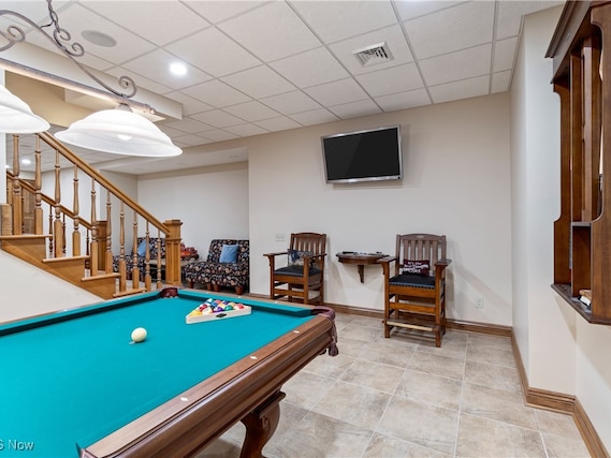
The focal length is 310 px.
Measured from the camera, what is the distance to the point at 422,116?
12.0ft

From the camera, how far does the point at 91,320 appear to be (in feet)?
5.44

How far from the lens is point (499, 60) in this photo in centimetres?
258

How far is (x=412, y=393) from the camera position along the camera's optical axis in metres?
2.21

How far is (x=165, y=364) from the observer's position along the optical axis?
112 cm

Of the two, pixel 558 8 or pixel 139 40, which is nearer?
pixel 558 8

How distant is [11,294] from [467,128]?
4.33 metres

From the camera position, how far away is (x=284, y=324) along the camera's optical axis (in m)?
1.54

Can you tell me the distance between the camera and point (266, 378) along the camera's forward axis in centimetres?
106

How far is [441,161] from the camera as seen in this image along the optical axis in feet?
11.7

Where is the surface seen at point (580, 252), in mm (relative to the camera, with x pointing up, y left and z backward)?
(-117, -1354, -1463)

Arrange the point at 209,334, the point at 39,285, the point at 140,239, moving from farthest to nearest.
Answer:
the point at 140,239, the point at 39,285, the point at 209,334

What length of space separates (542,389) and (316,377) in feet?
5.13

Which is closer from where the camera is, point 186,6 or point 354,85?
point 186,6

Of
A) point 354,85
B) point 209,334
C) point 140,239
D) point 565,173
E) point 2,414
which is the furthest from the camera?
point 140,239

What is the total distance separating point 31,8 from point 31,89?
1935 mm

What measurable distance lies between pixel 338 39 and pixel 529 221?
1882mm

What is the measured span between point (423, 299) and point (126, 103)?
133 inches

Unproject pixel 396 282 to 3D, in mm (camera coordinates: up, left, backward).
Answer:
(-563, -961, -3193)

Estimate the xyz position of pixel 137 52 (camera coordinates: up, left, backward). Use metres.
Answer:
(1.41, 1.33, -2.52)

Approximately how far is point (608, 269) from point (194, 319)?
1851 mm

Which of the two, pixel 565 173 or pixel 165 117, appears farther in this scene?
pixel 165 117

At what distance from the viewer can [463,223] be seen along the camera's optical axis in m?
3.46
